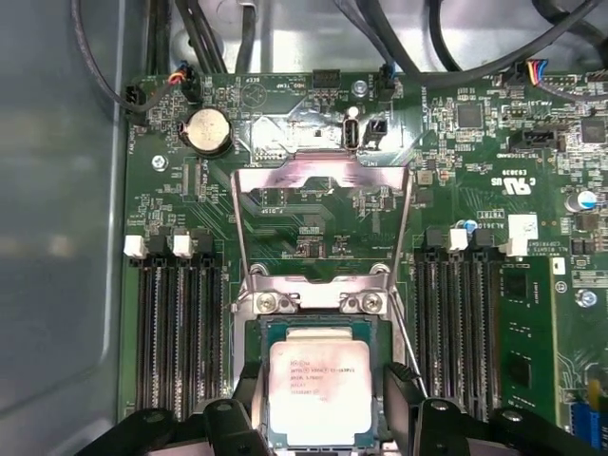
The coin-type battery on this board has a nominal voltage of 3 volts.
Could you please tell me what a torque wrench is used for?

A torque wrench is used to tighten a bolt or nut to a specific torque.

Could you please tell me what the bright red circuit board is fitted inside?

The circuit board is actually green, and it is fitted inside a metal case.

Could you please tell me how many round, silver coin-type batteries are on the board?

There is one round, silver coin-type battery on the board.

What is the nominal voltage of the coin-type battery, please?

3 volts

Where along the depth axis is the point at column 319, row 105, counting from the camera?

17.9 centimeters

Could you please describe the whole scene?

A green computer motherboard sits inside a metal case, with cables running along the top. A processor rests in the open socket near the bottom, with memory slots on both sides. Dark gripper fingers reach in from the bottom edge near the processor.

